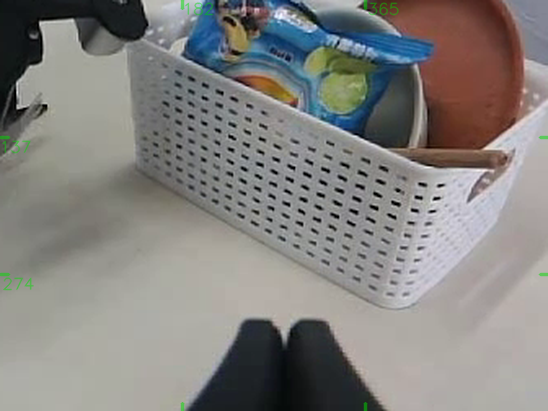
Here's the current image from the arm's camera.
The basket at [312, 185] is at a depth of 39.9 centimeters.
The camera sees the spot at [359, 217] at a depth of 38.9 centimeters.
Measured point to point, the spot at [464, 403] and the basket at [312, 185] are 12.3 centimeters apart.
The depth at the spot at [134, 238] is 43.9 centimeters.
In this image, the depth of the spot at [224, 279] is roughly 42.0 centimeters.
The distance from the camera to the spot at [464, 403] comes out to 36.8 centimeters.
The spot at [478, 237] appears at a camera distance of 46.4 centimeters.
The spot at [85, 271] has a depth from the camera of 41.4 centimeters.
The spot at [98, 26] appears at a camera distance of 36.3 centimeters.
